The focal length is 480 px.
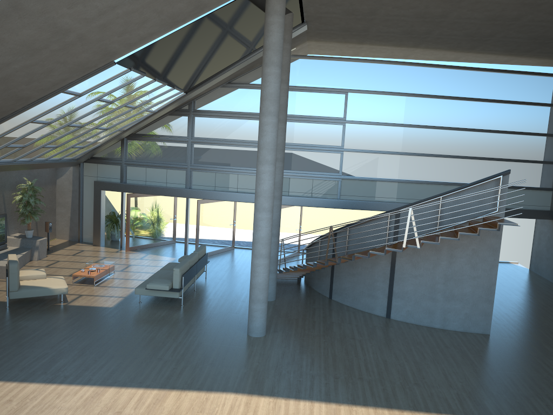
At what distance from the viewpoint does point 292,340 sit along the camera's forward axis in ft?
31.5

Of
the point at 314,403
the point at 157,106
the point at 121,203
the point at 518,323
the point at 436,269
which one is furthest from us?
the point at 121,203

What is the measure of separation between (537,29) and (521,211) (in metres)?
6.13

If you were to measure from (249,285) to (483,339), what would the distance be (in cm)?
598

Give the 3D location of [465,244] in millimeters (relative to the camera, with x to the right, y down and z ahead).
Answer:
(4116, 804, 10414)

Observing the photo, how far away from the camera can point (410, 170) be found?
51.1ft

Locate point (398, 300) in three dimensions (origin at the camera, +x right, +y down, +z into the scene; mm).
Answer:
(2823, 2150, 11053)

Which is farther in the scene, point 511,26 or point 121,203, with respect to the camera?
point 121,203

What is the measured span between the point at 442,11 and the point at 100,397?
1047cm

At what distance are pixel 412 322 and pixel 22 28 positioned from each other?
30.8 ft

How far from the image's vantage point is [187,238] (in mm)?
16157

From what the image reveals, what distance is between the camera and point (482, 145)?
51.4 feet

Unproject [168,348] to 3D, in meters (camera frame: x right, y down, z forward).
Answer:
(-2.01, 2.61, 8.87)

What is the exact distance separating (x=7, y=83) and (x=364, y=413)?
780 centimetres

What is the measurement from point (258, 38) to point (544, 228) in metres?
11.7

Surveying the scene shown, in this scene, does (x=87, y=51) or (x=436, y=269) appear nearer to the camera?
(x=87, y=51)

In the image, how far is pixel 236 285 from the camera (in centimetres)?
1309

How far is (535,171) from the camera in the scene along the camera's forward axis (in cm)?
1598

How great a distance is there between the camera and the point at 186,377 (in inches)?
308

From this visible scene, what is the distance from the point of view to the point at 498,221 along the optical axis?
9.34 meters

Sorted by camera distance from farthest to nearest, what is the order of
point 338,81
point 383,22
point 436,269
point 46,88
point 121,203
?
point 121,203 → point 338,81 → point 383,22 → point 436,269 → point 46,88

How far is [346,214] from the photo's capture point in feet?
97.0

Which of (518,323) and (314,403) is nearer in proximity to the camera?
(314,403)
